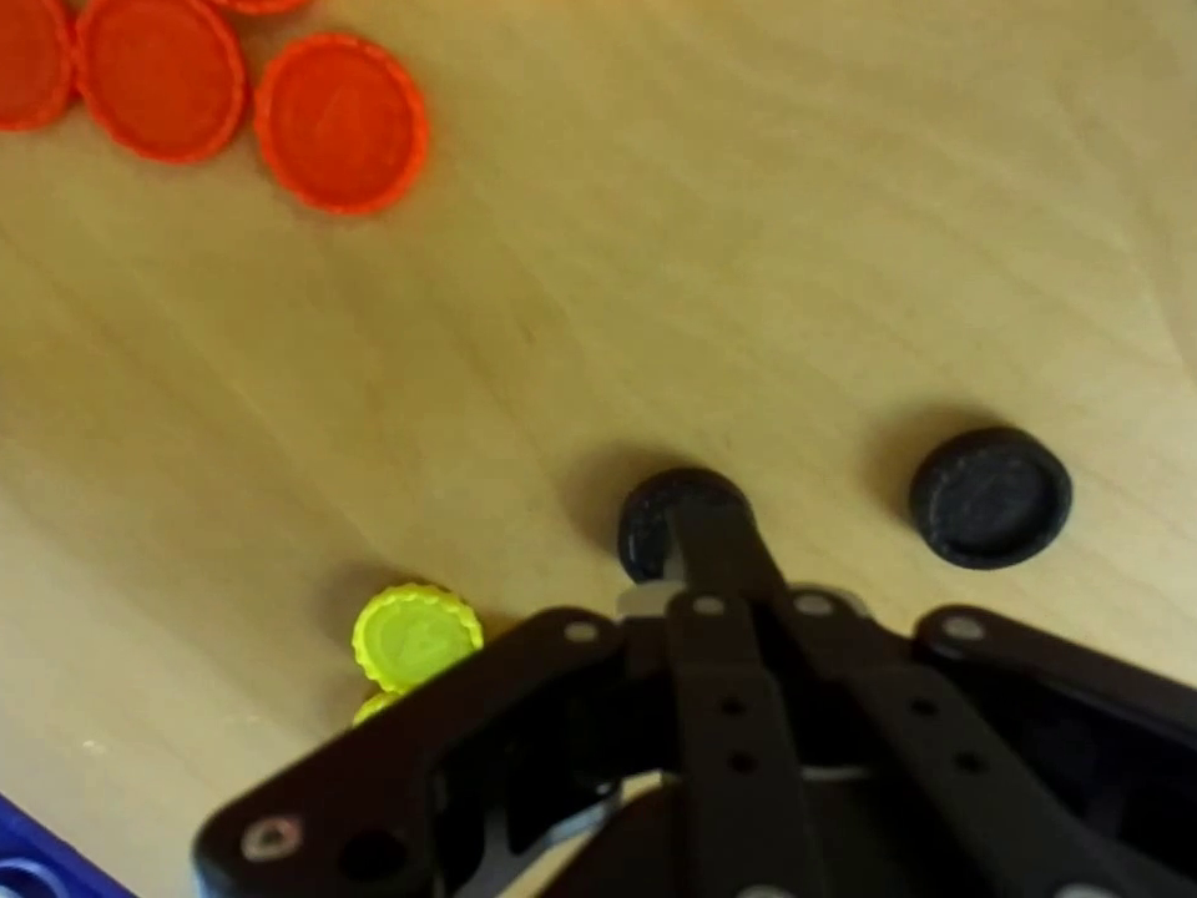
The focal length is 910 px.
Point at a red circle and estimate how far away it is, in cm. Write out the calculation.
Location: (341, 114)
Opposite edges: (256, 124), (427, 124)
Apparent size = 427 - 256 = 171 px
True size ≈ 3.2 cm
Distance = focal length · true size / apparent size = 910 · 3.2 / 171 = 17.0 cm
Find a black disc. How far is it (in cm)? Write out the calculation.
Location: (989, 488)
Opposite edges: (952, 439), (1030, 557)
Apparent size = √((1030 - 952)² + (557 - 439)²) = 141 px
True size ≈ 3.1 cm
Distance = focal length · true size / apparent size = 910 · 3.1 / 141 = 20.0 cm
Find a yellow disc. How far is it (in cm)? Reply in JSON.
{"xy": [419, 631], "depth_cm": 21.9}
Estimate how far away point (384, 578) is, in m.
0.220
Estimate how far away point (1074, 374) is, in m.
0.184
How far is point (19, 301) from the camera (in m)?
0.198
